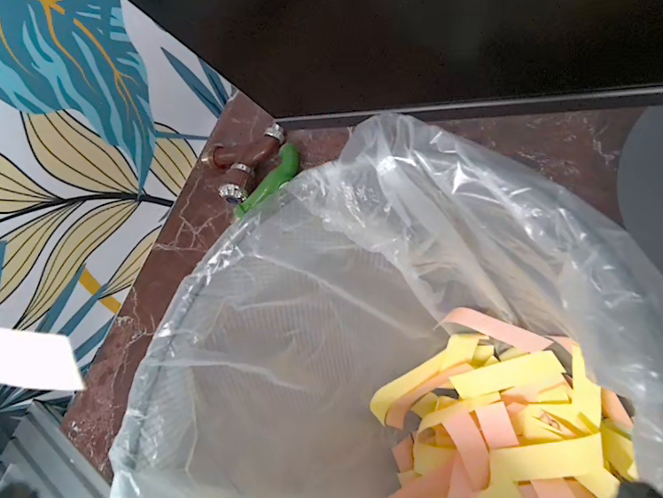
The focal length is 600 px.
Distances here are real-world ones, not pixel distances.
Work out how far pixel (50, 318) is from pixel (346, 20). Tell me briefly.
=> About 60.1 centimetres apart.
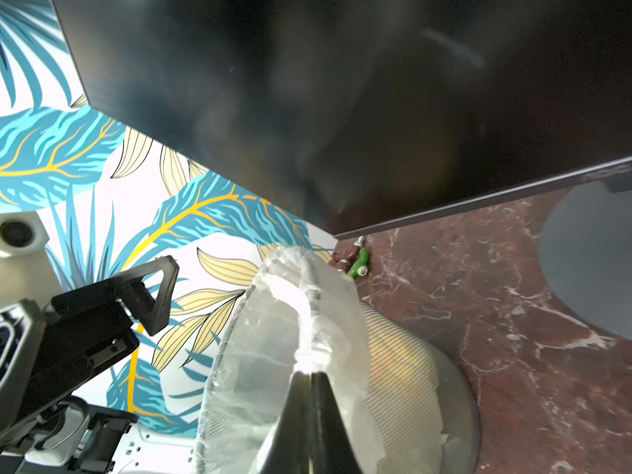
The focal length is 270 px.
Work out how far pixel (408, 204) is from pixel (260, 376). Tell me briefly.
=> About 29.7 centimetres apart.
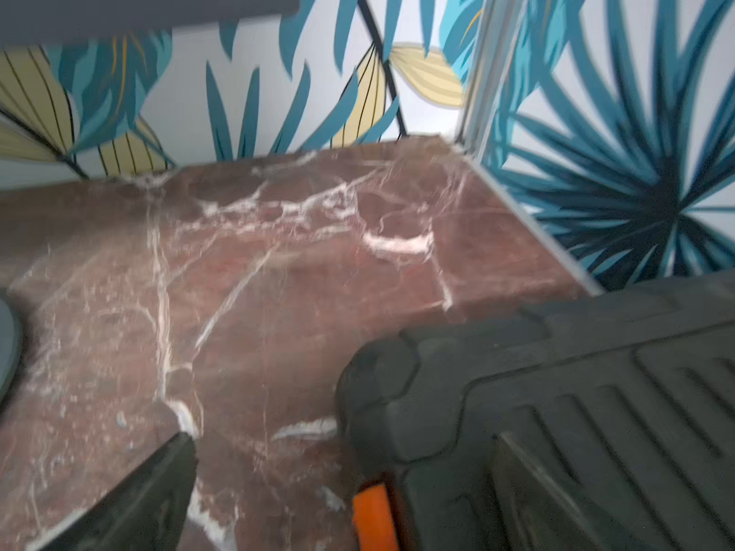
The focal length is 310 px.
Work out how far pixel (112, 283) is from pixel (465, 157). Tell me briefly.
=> About 39.8 centimetres apart.
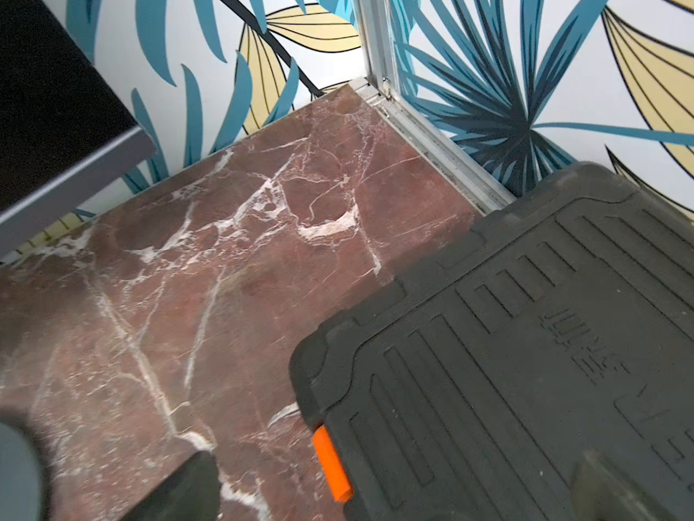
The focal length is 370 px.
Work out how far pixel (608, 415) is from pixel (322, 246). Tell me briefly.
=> About 27.0 centimetres apart.
